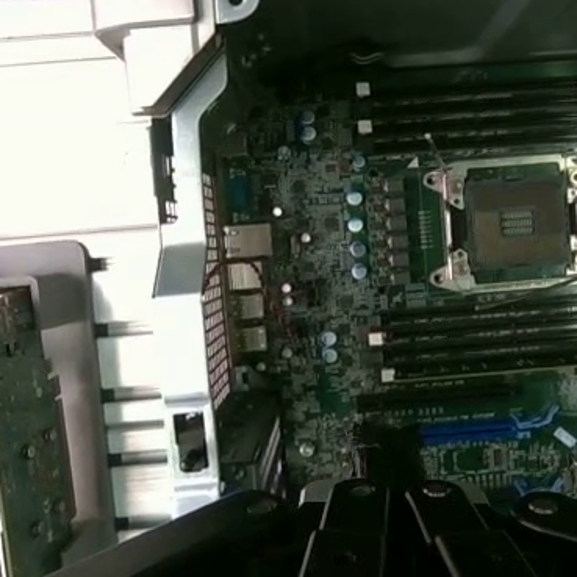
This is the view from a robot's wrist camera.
Estimate depth: the processor chip near x=518, y=216. Roughly is fine. Write numbers in words.
Answer:
Thirty-five centimetres
how wide would u say the processor chip near x=518, y=216 is
Roughly is fine. Write numbers in words.
Answer:
Six centimetres
